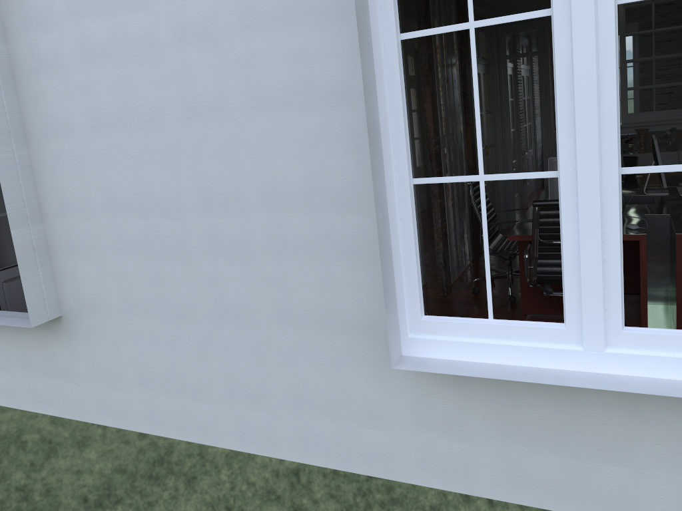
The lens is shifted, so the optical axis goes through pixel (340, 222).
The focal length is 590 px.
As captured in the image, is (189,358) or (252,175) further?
(189,358)

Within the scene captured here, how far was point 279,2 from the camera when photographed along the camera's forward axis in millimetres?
2503

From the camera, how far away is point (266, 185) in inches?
107

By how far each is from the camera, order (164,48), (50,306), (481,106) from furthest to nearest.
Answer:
(481,106)
(50,306)
(164,48)

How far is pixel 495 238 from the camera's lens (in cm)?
526

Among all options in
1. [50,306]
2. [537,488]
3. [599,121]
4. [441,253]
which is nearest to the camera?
[599,121]

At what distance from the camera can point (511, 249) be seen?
4.87 m

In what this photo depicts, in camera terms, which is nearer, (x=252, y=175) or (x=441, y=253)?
(x=252, y=175)

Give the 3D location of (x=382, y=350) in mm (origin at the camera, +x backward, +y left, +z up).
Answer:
(-2643, -187, -576)

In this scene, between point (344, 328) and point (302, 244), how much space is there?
16.9 inches

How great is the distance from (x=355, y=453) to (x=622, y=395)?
1.25m

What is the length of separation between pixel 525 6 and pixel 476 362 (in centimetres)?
603

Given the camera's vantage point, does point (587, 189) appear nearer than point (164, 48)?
Yes

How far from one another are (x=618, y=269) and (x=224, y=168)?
1.75 meters

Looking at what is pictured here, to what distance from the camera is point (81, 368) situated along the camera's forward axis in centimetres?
359

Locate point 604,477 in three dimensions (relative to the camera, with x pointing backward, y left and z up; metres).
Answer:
(-2.33, -1.04, -1.01)

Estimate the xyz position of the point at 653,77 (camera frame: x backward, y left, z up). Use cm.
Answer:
(-700, -371, 172)

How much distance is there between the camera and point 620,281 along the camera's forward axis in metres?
2.03

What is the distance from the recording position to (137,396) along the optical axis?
11.2 ft

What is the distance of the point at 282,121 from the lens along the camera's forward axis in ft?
8.59

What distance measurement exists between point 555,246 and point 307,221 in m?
1.94

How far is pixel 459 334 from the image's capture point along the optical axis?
7.66ft

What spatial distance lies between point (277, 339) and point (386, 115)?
1265 mm
